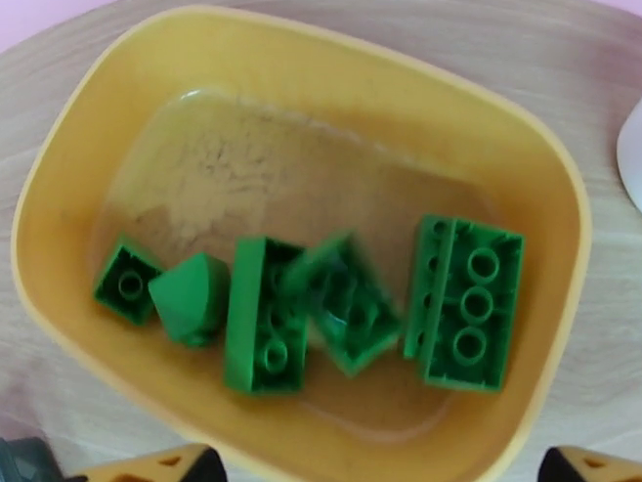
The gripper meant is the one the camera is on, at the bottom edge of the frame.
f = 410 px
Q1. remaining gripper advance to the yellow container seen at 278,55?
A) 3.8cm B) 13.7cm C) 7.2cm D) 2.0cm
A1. B

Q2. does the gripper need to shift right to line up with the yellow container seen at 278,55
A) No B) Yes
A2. A

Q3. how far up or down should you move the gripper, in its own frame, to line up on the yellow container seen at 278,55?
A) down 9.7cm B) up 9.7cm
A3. B

